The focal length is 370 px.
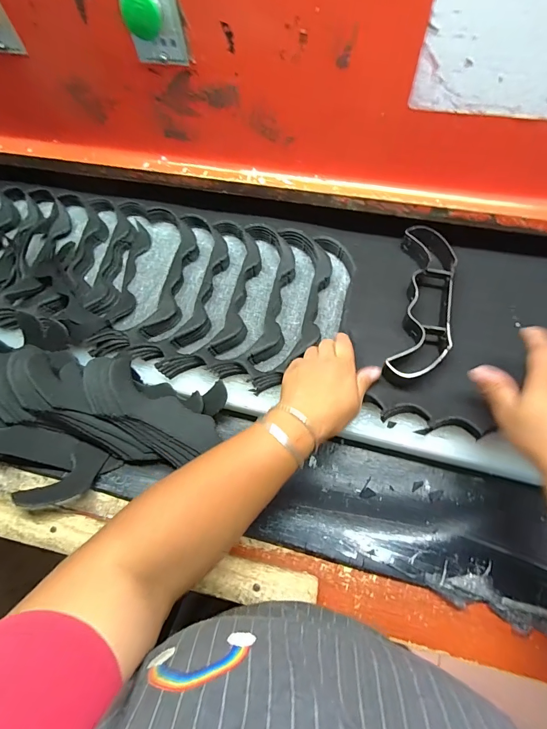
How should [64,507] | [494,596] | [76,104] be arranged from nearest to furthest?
[494,596] → [64,507] → [76,104]

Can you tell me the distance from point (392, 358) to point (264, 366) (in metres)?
0.165

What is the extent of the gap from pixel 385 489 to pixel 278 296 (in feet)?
0.951

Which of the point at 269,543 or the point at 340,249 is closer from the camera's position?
the point at 269,543

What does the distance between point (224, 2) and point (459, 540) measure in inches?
23.80

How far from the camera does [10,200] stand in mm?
623

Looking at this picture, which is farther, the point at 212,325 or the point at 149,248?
the point at 149,248

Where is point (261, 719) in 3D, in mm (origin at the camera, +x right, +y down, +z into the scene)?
(-6, 169, 174)

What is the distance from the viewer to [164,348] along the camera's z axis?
0.498 meters

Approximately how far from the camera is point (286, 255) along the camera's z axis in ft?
1.744

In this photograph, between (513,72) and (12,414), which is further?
(12,414)

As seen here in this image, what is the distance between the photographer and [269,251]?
56.9 centimetres

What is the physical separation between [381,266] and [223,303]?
23.4 centimetres

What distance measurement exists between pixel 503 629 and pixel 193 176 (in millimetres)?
658

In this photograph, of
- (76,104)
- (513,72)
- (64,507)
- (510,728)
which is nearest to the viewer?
(510,728)

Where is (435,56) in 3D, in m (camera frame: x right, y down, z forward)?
(0.154, -0.293, 0.349)

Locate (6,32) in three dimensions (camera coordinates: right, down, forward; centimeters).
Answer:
(-31.0, -38.6, 42.6)

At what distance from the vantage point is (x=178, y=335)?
50.2cm

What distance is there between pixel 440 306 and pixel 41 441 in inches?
21.37

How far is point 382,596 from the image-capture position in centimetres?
39.3

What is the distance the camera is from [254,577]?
14.92 inches

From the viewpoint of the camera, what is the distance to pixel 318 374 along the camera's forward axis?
0.402 m

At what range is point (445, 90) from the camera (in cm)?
37.1
